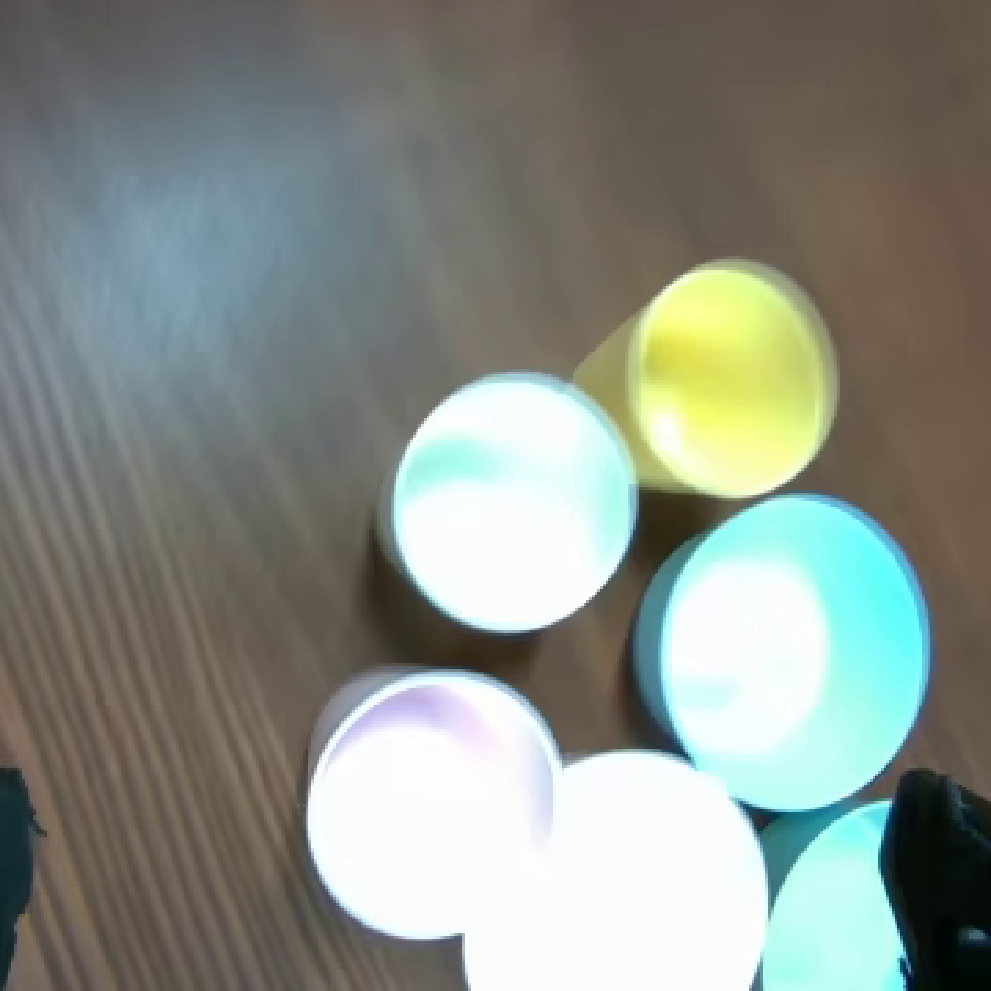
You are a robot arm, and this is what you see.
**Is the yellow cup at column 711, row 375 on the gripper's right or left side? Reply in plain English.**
Horizontally, the yellow cup at column 711, row 375 is offset from the gripper to the right.

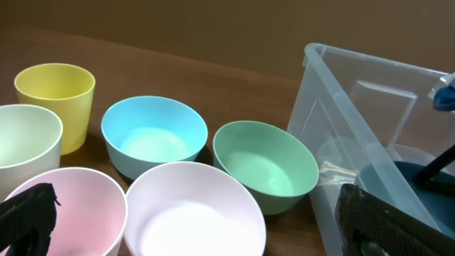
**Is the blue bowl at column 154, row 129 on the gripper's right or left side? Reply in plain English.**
Horizontally, the blue bowl at column 154, row 129 is offset from the gripper to the left.

